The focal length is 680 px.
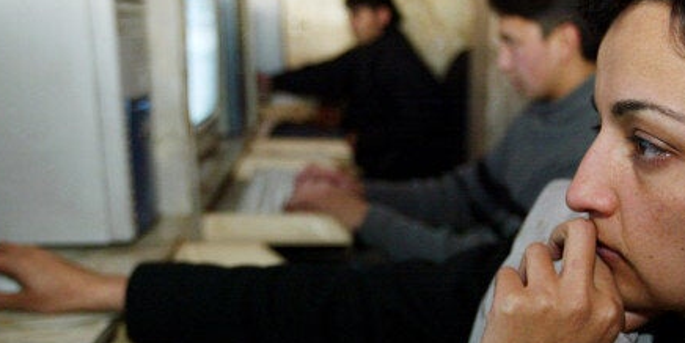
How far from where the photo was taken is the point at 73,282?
884 mm

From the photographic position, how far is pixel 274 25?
2.68 metres

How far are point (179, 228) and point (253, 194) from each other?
370 millimetres

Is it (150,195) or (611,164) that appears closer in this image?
(611,164)

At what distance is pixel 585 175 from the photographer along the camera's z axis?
1.77 ft

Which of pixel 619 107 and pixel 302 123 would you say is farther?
pixel 302 123

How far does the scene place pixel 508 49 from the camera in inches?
57.5

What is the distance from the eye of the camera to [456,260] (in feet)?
3.21

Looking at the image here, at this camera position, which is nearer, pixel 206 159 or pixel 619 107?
pixel 619 107

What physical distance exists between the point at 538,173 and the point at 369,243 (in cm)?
42

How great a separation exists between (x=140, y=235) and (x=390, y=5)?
54cm

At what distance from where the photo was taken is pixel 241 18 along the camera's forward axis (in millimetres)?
2159

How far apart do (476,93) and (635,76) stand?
136 centimetres

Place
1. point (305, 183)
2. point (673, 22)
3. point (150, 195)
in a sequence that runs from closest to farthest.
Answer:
1. point (673, 22)
2. point (150, 195)
3. point (305, 183)

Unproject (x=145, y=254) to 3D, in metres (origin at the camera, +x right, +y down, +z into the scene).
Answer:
(-0.29, 0.12, 1.06)

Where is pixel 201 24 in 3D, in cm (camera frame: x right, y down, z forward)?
(-32, -34, 160)

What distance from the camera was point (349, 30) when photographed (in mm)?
1472

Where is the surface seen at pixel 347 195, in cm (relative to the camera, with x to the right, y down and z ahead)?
(1, 6, 158)

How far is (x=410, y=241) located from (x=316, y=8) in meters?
0.60

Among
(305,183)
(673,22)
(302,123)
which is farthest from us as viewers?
(302,123)

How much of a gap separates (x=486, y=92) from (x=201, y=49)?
2.30 ft

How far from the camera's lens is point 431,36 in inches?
91.0

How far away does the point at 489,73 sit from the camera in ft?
5.43
